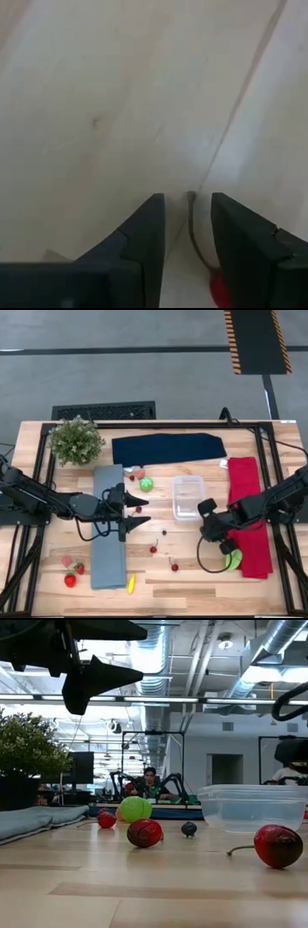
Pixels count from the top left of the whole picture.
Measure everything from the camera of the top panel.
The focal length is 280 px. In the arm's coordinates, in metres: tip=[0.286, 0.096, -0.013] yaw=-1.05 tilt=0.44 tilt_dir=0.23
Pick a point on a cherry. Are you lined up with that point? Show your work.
Cherry: pixel (216, 289)
Going straight down, the gripper lands at: (187, 201)
Error right in the image ≈ 0.012 m
Error up in the image ≈ -0.036 m
Image right, in the arm's axes = (cos(yaw), sin(yaw)) = (cos(-1.05), sin(-1.05)) = (0.498, -0.867)
Image up, in the arm's axes = (-sin(yaw), cos(yaw)) = (0.867, 0.498)
Move = error right × image right + error up × image up = 0.012 × (0.498, -0.867) + (-0.036) × (0.867, 0.498) = (-0.025, -0.028) m
Target = tip + move = (0.286, 0.096) + (-0.025, -0.028) = (0.261, 0.068) m
Length of the move = √((-0.025)² + (-0.028)²) = 0.038 m
Lined up (within 0.02 m)? 0.038 ≥ 0.02, so no
